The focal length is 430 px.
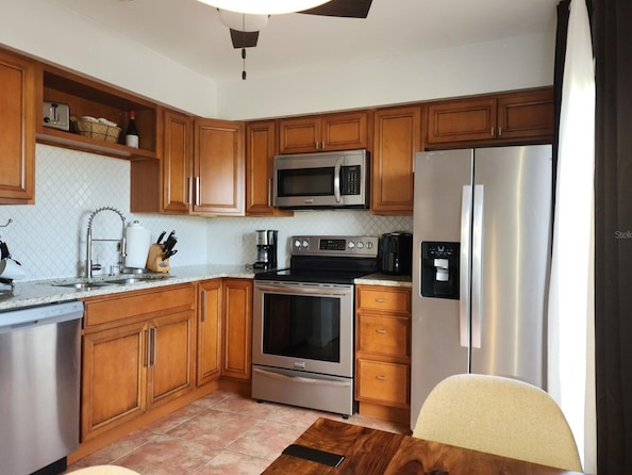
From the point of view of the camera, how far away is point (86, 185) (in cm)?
297

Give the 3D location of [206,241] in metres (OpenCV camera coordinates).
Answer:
(-1.03, 0.03, 4.10)

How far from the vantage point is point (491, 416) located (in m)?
1.16

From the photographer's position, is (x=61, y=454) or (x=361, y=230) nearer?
(x=61, y=454)

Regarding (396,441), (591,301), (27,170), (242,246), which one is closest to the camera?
(396,441)

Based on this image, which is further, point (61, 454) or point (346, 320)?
point (346, 320)

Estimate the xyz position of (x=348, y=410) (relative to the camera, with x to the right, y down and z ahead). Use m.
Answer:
(0.22, 1.16, 2.93)

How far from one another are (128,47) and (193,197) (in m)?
1.13

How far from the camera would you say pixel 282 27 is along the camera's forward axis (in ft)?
8.64

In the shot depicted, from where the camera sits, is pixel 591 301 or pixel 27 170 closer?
pixel 591 301

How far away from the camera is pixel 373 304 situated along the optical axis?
2893 mm

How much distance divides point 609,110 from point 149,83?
2732 mm

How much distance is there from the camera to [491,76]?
2.83 m

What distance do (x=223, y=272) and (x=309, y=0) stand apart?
2.77 meters

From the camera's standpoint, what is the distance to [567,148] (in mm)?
2055

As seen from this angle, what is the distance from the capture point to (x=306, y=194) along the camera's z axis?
10.9 feet

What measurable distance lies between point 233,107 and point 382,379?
2445mm

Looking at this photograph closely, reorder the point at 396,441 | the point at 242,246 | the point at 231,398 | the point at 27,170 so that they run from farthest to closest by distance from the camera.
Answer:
1. the point at 242,246
2. the point at 231,398
3. the point at 27,170
4. the point at 396,441

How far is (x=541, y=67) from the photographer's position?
8.87 feet

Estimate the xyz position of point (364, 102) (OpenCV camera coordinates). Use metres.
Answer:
(0.35, -0.98, 3.17)

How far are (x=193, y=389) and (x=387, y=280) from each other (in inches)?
62.7

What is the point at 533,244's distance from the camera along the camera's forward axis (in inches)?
92.3

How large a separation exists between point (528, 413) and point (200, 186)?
289cm
